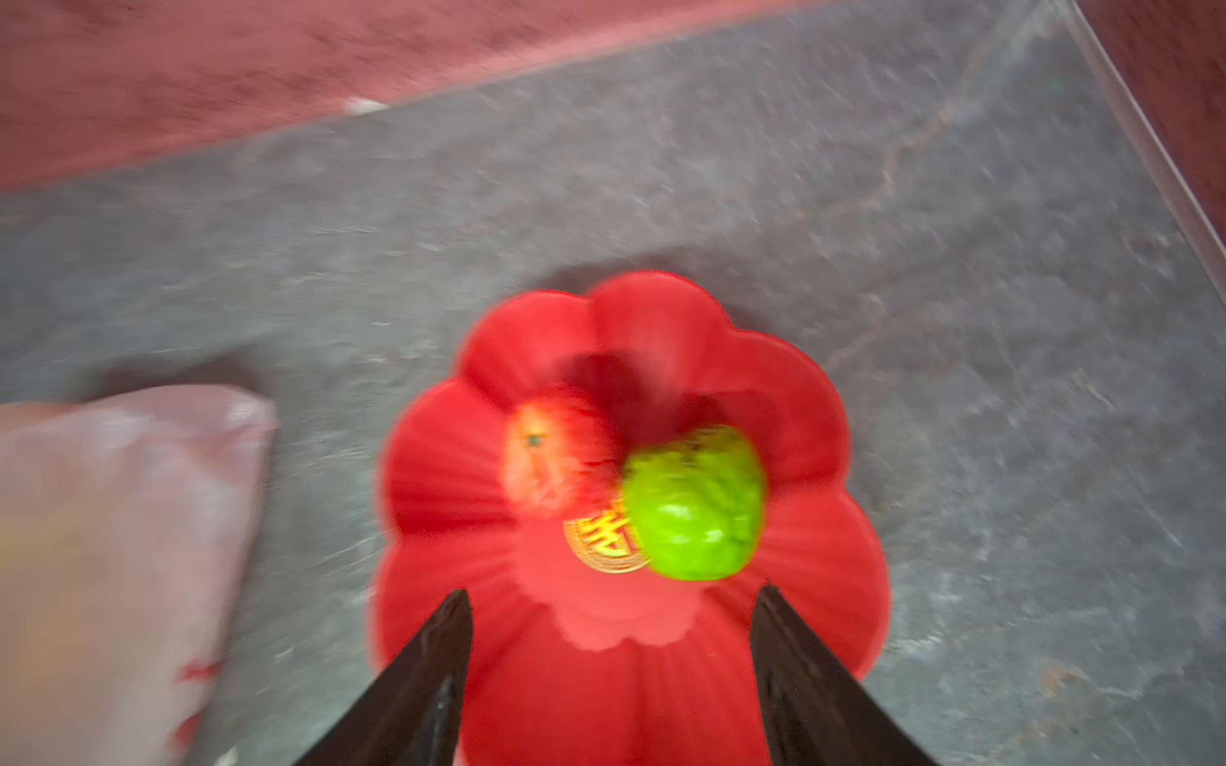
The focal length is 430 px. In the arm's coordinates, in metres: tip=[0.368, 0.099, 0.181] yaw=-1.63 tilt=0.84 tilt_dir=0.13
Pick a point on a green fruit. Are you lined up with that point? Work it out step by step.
Green fruit: pixel (696, 482)
Where the gripper would land, going straight down: (659, 571)
Offset right in the picture ≈ 0.024 m
Offset up in the picture ≈ 0.038 m
Picture right, in the arm's axes = (cos(yaw), sin(yaw)) = (cos(-1.63), sin(-1.63)) = (-0.059, -0.998)
Picture up, in the arm's axes = (-sin(yaw), cos(yaw)) = (0.998, -0.059)
Move = offset right · picture right + offset up · picture up = 0.024 · (-0.059, -0.998) + 0.038 · (0.998, -0.059) = (0.037, -0.026) m
Target = tip + move = (0.368, 0.099) + (0.037, -0.026) = (0.405, 0.073) m
Length of the move = √(0.037² + (-0.026)²) = 0.045 m
Lined up (within 0.02 m)? 0.045 ≥ 0.02, so no
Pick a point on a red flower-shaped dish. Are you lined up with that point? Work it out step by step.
Red flower-shaped dish: pixel (610, 671)
Where the gripper would land, going straight down: (659, 571)
Offset right in the picture ≈ -0.027 m
Offset up in the picture ≈ -0.046 m
Picture right, in the arm's axes = (cos(yaw), sin(yaw)) = (cos(-1.63), sin(-1.63)) = (-0.059, -0.998)
Picture up, in the arm's axes = (-sin(yaw), cos(yaw)) = (0.998, -0.059)
Move = offset right · picture right + offset up · picture up = -0.027 · (-0.059, -0.998) + (-0.046) · (0.998, -0.059) = (-0.044, 0.030) m
Target = tip + move = (0.368, 0.099) + (-0.044, 0.030) = (0.324, 0.129) m
Length of the move = √((-0.044)² + 0.030²) = 0.053 m
Lined up (within 0.02 m)? 0.053 ≥ 0.02, so no
